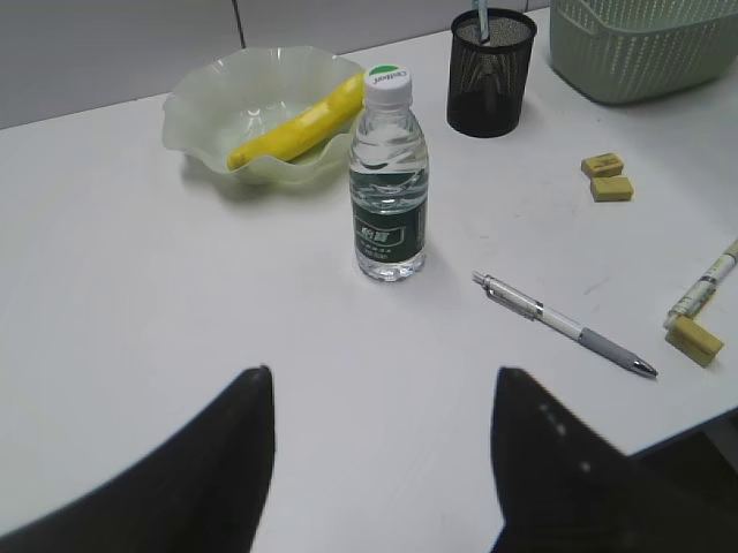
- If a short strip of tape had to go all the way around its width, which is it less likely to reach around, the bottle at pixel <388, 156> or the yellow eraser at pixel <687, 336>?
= the bottle
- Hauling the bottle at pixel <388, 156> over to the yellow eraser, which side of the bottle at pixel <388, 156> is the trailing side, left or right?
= left
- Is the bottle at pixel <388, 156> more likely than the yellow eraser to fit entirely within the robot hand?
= no
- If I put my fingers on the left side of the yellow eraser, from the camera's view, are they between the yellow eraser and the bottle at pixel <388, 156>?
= yes
